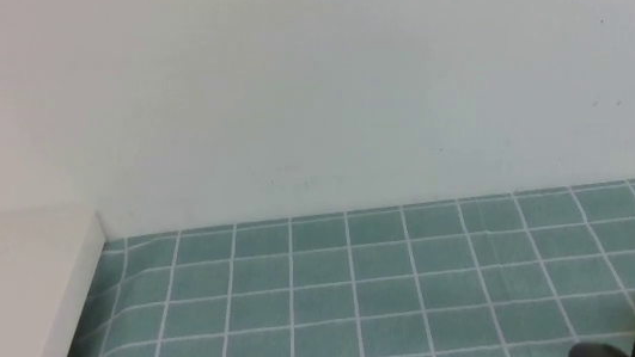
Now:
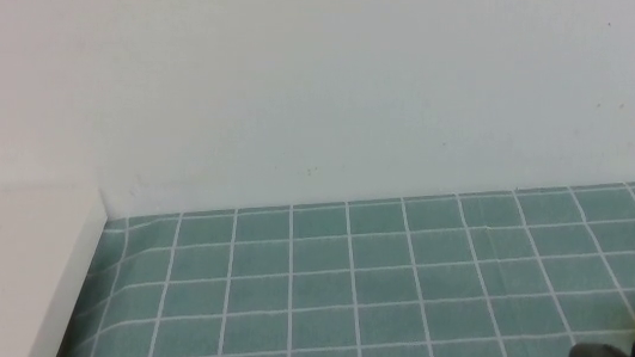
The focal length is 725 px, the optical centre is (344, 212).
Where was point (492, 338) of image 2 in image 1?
[496, 346]
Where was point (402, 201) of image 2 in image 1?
[401, 209]
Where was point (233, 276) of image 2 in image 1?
[234, 293]
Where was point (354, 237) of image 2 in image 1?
[354, 247]
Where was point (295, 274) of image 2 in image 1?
[296, 288]
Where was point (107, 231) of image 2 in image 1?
[105, 252]
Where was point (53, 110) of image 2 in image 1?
[45, 134]
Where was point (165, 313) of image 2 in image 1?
[166, 334]
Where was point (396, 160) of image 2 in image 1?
[393, 168]
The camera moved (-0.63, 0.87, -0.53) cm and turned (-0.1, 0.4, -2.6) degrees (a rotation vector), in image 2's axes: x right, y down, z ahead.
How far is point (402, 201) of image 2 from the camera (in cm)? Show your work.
In image 1: (401, 209)
Lens distortion: small
Corrected for the turn = (401, 209) rotated by (0.1, -0.4, 2.6) degrees = (396, 210)
Shift in y = 210 − 201 = 9 px, too small to triangulate
Depth by eye ≈ 68.1 cm
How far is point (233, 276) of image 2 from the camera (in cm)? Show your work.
In image 1: (234, 293)
Lens distortion: small
Corrected for the turn = (234, 293) rotated by (0.1, -0.4, 2.6) degrees = (225, 287)
Shift in y = 287 − 276 = 11 px
Pixels from centre = 287 − 212 = 75 px
Depth = (focal length × move down − pixels from centre × move ahead) ÷ shift = (725 × 0.87 − 75 × (-0.53)) ÷ 11 = (630.75 − (-39.75)) ÷ 11 = 670.5 ÷ 11 = 61.0 cm
